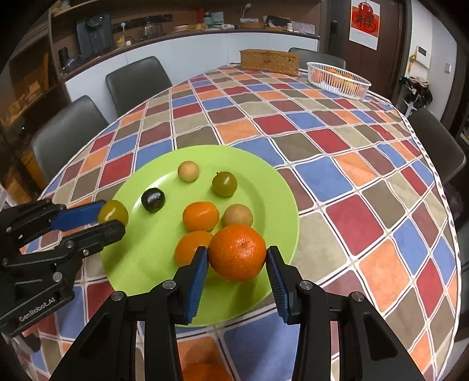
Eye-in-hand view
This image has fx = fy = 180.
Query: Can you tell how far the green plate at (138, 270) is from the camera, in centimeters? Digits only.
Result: 14.9
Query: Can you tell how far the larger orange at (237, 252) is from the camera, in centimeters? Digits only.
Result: 10.8
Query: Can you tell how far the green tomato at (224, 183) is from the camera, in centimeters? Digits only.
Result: 19.2
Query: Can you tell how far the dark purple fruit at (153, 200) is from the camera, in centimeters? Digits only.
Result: 18.6
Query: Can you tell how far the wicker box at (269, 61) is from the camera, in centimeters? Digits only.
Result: 57.9
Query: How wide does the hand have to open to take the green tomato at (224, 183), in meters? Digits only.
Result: 0.029
